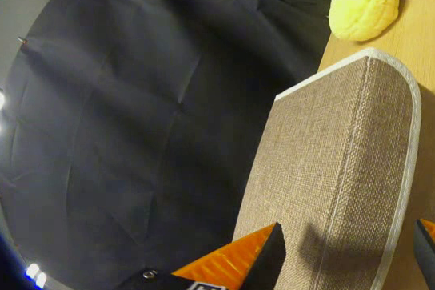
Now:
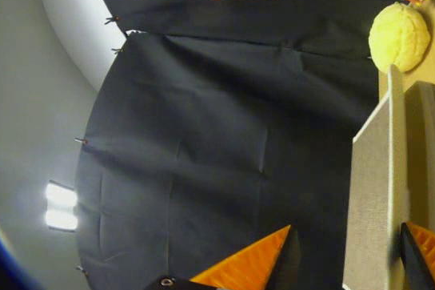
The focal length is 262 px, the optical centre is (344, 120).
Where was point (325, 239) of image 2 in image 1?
[221, 189]
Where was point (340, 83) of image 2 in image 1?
[287, 31]
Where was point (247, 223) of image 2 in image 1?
[149, 156]
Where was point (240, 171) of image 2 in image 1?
[156, 100]
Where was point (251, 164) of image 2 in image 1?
[169, 95]
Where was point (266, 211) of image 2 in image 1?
[170, 147]
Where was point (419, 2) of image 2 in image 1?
out of view
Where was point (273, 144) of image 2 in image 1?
[196, 79]
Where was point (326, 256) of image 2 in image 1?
[218, 207]
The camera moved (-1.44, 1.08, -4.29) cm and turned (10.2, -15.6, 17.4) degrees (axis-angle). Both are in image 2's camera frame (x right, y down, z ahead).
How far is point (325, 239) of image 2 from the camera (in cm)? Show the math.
Same point in image 1: (221, 189)
Lens distortion: too large to triangulate
Depth by eye ≈ 89.2 cm
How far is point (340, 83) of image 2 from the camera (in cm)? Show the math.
Same point in image 1: (287, 31)
Lens distortion: too large to triangulate
Depth by eye ≈ 107.1 cm
